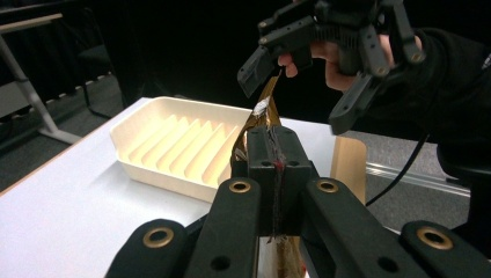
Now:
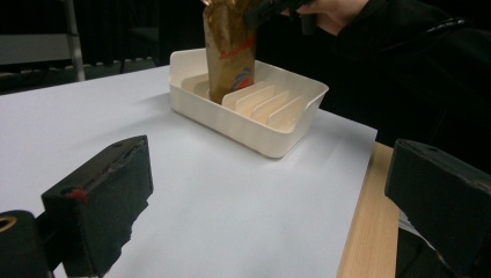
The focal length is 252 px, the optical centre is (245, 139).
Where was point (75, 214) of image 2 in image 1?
on the gripper
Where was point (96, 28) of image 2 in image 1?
[45, 61]
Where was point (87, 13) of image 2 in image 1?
[29, 48]
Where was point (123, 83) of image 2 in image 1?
[78, 159]
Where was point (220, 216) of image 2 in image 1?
out of view
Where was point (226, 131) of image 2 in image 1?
[186, 192]
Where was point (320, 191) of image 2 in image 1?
hidden
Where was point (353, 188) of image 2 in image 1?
hidden
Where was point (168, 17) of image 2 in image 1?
[112, 36]
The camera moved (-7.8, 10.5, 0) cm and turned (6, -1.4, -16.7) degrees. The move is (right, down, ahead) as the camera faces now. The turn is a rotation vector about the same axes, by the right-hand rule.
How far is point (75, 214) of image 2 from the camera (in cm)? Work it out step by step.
Same point in image 1: it moves with the camera, so can't triangulate
Estimated depth ≈ 5.5 cm
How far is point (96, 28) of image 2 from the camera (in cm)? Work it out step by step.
Same point in image 1: (45, 61)
Lens distortion: small
Corrected for the turn = (45, 61) rotated by (-6, 1.4, 16.7) degrees = (87, 40)
Parallax in y = 40 - 28 = 12 px
Pixels from centre = 40 - 139 = -99 px
Depth = (focal length · move down - pixels from centre · move ahead) / parallax = (252 · 10.5 - (-99) · 0) / 12 = (2646 - 0) / 12 = 2646 / 12 = 220.5 cm
